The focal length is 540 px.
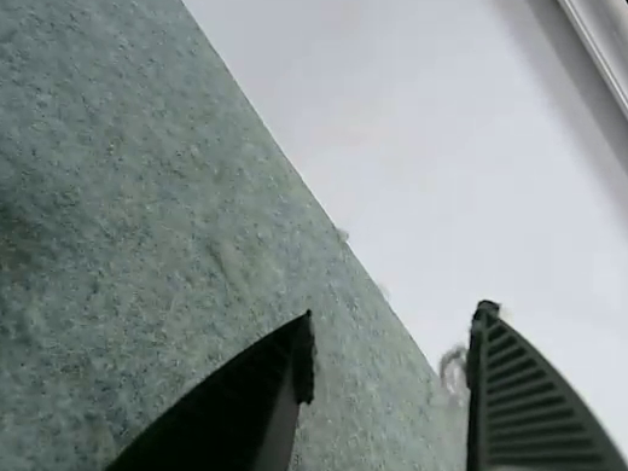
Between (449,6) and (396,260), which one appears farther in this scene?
(396,260)

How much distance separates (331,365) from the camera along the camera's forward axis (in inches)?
14.17

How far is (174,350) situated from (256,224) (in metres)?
0.137

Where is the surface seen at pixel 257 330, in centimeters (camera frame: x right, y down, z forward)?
(-3.3, 5.5, 31.6)

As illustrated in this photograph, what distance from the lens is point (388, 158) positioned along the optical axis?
1.470 feet

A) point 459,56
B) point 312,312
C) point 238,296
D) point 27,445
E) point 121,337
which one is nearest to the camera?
point 27,445

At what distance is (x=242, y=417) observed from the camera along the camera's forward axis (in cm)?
9.7

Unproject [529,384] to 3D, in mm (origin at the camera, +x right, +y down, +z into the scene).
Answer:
(40, 28, 99)

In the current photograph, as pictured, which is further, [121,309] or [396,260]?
[396,260]

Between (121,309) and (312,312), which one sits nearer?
(121,309)

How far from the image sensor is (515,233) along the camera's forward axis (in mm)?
435

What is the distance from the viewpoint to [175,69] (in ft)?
1.300

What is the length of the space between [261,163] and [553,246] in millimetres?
242

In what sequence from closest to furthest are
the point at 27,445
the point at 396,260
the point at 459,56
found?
1. the point at 27,445
2. the point at 459,56
3. the point at 396,260

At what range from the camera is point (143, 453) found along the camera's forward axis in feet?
0.285

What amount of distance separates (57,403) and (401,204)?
317 millimetres

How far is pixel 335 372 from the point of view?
0.359m

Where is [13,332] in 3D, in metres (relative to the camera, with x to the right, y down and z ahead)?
(-0.108, 0.035, 0.202)

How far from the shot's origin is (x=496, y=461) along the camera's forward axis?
80mm

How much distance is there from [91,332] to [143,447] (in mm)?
154

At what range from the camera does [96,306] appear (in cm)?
23.7

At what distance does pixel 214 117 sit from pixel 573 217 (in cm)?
28.5

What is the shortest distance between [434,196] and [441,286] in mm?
81
